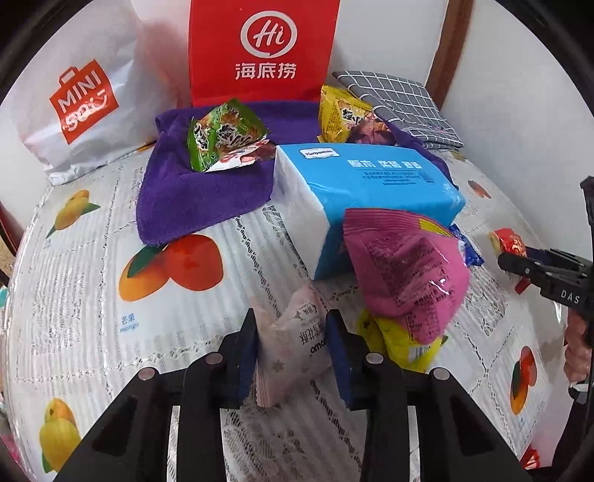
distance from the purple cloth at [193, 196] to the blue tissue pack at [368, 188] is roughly 12.3 cm
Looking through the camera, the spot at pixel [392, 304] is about 12.1 cm away.
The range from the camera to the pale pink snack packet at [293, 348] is 10.6 cm.
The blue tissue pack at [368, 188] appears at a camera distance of 13.0 cm.
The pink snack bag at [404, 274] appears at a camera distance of 11.4 cm.
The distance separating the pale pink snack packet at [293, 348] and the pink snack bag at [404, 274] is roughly 7.1 cm.
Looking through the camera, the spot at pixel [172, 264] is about 14.7 cm away.
